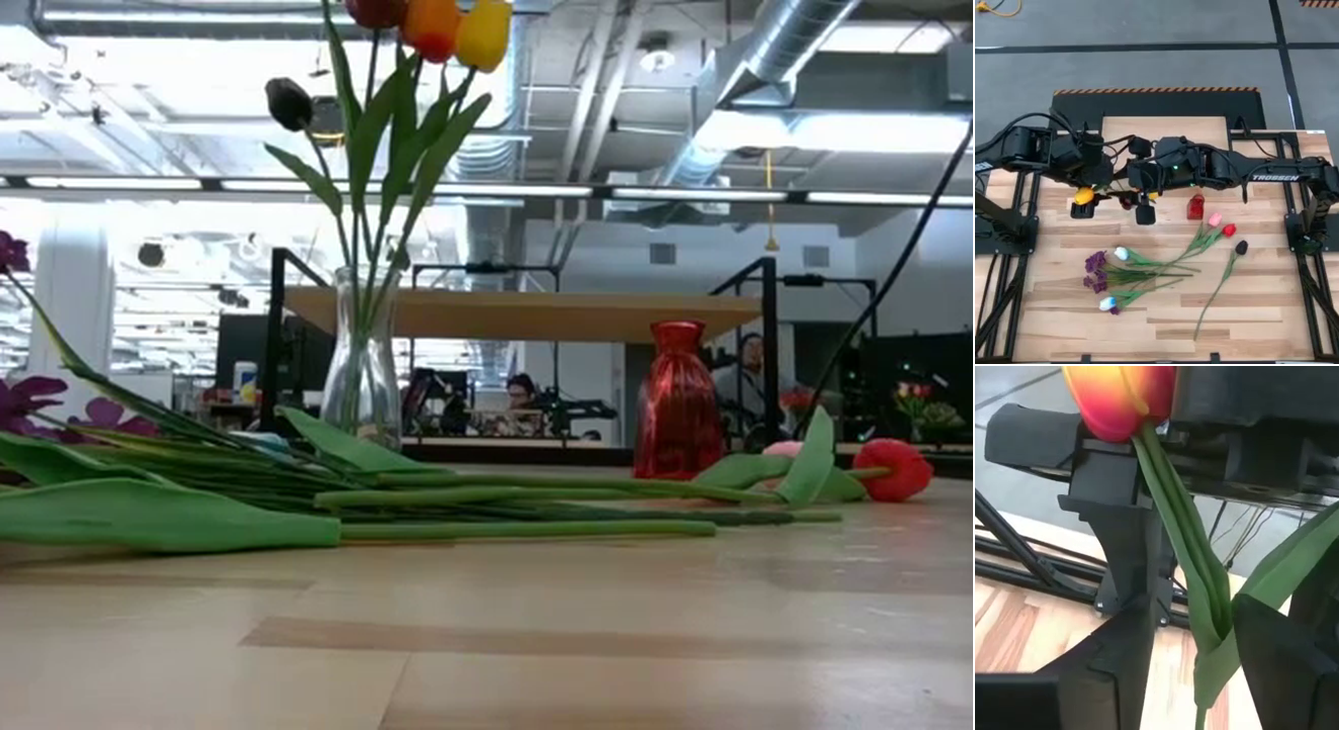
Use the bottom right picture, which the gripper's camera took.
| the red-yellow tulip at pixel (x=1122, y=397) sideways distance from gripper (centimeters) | left by 2 |
